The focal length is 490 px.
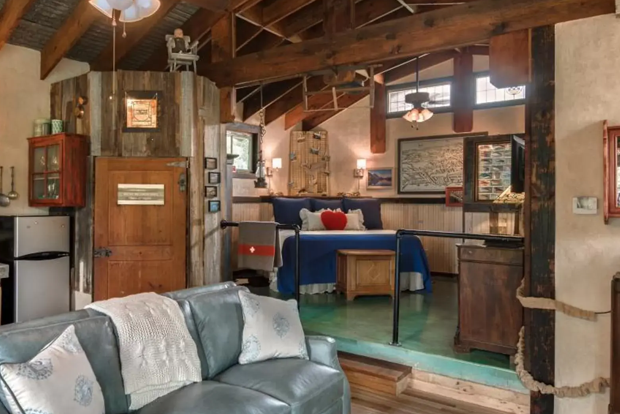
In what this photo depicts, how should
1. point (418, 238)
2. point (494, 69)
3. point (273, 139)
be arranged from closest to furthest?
point (494, 69), point (418, 238), point (273, 139)

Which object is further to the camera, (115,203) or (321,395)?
(115,203)

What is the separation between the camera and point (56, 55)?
5.01 m

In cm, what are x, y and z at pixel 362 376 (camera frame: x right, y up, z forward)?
(38, -136, 406)

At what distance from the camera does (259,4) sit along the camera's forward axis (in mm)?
6199

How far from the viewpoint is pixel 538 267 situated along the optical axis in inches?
152

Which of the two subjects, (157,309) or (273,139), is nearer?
(157,309)

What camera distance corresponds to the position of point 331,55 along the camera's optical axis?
4.90 metres

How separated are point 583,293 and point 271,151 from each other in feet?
22.6

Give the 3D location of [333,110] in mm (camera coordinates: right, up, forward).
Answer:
(368, 1949, 9900)

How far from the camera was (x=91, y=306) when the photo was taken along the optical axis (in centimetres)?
257

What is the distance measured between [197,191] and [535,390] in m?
3.49

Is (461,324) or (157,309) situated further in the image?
(461,324)

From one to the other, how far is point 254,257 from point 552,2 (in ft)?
13.9

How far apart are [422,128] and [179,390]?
24.4 ft

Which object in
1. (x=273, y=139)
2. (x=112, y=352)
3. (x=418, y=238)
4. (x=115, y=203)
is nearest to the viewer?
(x=112, y=352)

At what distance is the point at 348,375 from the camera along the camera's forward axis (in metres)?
4.13

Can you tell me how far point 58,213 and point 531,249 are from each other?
477 cm

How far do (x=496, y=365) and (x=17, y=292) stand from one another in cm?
436

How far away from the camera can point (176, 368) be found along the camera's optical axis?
2.64 meters

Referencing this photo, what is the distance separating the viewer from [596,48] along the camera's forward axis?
11.9ft

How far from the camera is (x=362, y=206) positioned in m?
8.89

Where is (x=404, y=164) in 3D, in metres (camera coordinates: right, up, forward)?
(1.62, 0.80, 9.25)
